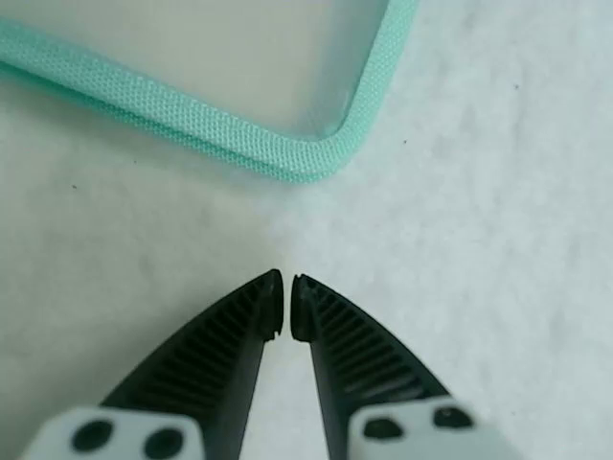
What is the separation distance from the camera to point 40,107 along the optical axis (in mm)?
155

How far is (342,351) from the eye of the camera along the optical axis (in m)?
0.10

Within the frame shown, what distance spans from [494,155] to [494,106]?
0.073ft

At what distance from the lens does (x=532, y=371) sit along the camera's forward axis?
0.19 meters

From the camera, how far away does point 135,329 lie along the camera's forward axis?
156 mm

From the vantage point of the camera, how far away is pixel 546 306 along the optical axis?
197mm

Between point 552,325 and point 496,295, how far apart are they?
31mm

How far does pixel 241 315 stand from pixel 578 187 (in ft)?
0.56

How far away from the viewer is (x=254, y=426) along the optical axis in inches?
6.46

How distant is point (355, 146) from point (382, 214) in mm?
31

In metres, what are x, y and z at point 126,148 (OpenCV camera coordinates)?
(-0.069, -0.030, 0.157)

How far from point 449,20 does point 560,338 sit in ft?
0.50

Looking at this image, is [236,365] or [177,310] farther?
[177,310]

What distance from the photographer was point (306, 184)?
0.17m

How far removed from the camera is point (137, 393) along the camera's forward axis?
90 mm

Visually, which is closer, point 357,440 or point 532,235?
point 357,440

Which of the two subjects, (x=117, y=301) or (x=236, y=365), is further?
(x=117, y=301)

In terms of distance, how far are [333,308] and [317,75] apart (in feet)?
0.32

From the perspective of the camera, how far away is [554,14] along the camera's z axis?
20.4 cm

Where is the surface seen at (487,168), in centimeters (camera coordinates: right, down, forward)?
(7.6, -2.8, 19.4)

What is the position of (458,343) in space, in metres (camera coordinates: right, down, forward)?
(0.061, 0.049, 0.187)
